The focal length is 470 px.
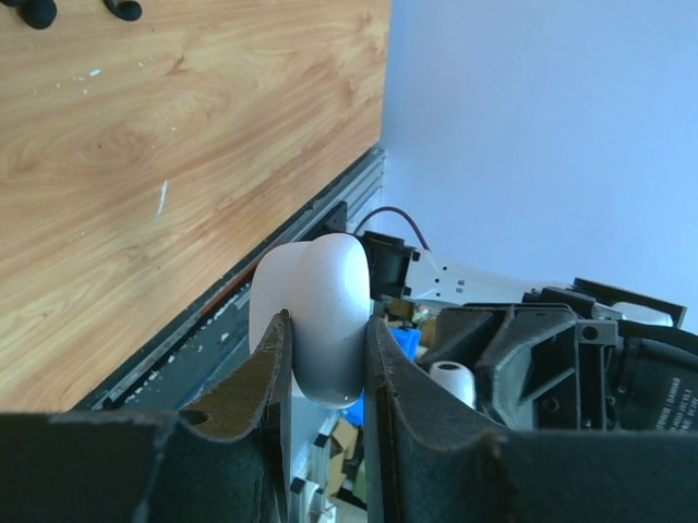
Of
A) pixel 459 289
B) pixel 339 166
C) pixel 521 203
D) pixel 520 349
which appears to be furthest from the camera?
pixel 521 203

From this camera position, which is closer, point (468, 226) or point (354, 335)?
point (354, 335)

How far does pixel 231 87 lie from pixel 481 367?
0.35 m

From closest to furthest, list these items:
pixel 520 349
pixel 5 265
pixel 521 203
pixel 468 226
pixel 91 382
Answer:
pixel 520 349 → pixel 5 265 → pixel 91 382 → pixel 521 203 → pixel 468 226

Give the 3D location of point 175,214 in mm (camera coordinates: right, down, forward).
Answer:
(-142, -39, 382)

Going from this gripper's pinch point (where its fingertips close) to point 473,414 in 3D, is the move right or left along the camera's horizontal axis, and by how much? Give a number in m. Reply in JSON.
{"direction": "right", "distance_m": 0.027}

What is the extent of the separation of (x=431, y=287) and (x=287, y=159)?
238 mm

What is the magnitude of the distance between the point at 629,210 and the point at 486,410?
0.78 metres

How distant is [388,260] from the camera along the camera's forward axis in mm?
612

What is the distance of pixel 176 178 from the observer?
373 mm

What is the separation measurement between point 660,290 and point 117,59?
0.91m

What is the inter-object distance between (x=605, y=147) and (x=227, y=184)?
2.043ft

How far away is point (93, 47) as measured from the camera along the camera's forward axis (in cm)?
27.5

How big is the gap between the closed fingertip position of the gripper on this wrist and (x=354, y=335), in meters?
0.02

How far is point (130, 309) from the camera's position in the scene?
36.0 centimetres

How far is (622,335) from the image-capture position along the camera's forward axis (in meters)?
0.28

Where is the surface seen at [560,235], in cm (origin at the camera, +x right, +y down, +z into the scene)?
(38.1, -4.6, 85.9)

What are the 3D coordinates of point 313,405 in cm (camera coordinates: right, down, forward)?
(-6.7, 27.3, 88.5)

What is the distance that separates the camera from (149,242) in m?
0.36

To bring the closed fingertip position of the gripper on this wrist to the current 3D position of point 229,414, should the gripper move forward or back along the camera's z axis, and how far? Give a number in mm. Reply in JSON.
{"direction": "back", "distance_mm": 74}

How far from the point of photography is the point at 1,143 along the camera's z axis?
9.39 inches

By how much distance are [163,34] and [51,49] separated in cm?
8.8

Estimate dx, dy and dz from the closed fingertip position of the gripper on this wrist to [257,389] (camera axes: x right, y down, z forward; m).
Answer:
(-0.012, 0.005, -0.060)

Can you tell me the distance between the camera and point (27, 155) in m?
0.25

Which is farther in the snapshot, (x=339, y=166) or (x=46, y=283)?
(x=339, y=166)

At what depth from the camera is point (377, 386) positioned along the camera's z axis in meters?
0.10

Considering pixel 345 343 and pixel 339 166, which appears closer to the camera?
pixel 345 343
